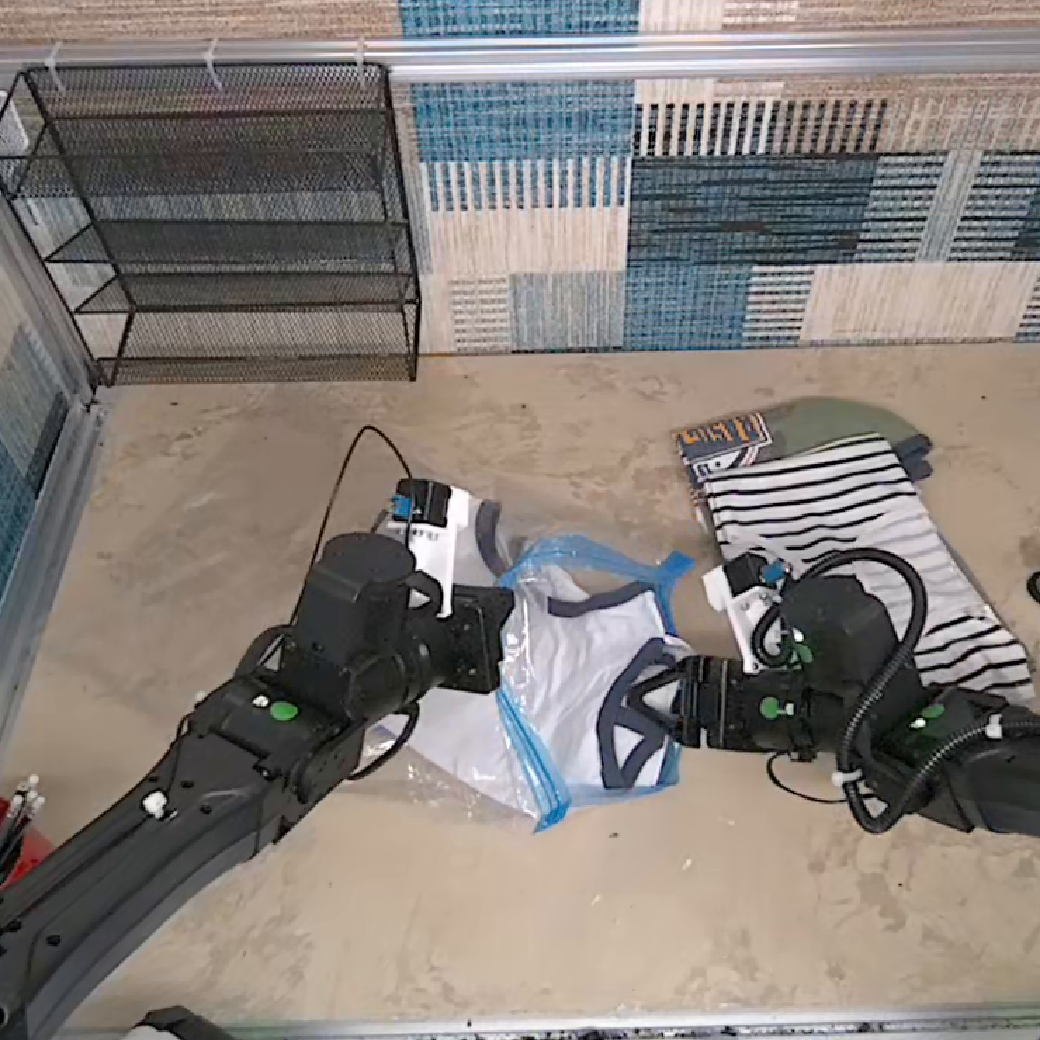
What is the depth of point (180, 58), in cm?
93.7
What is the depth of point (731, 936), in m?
0.838
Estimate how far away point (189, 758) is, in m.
0.564
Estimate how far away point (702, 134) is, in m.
1.056
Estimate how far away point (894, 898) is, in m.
0.854
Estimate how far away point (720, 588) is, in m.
0.826
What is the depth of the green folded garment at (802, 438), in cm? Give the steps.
Edge pixels: (675, 436), (929, 440)
True span ≈ 26.5 cm
Apparent span = √((929 - 675)² + (440 - 436)²) = 254 px
Focal length ≈ 1070 px
Distance from the camera = focal length · true span / apparent span = 1070 · 26.5 / 254 = 111.6 cm
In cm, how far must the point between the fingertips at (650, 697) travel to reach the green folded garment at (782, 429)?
38.1
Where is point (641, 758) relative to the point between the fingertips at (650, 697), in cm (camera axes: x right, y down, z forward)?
-0.6, 5.1, 0.8
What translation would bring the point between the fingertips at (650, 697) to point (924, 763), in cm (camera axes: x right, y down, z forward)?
14.4, -1.0, -22.5
